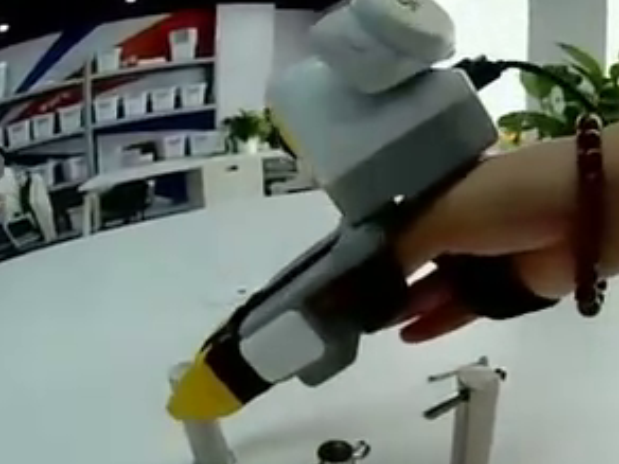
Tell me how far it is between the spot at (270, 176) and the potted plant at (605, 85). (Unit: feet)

12.1

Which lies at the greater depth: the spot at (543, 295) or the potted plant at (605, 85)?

potted plant at (605, 85)

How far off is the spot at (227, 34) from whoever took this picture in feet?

16.9

